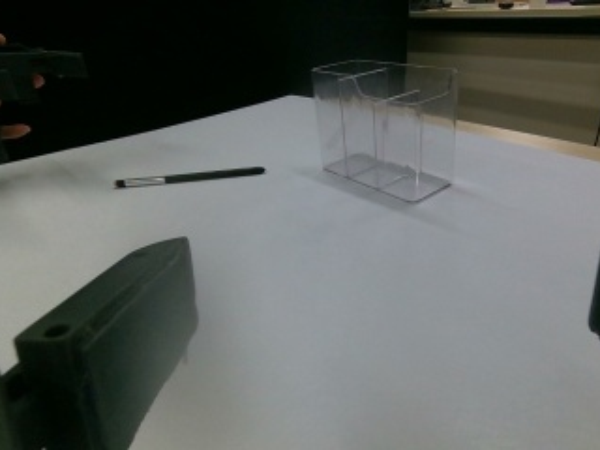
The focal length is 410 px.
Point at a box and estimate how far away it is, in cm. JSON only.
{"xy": [385, 102], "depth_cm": 31.7}
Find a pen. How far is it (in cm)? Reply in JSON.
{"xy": [248, 171], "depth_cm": 42.1}
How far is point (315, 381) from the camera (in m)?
0.19
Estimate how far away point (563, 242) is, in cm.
28.0
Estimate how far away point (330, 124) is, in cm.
38.3
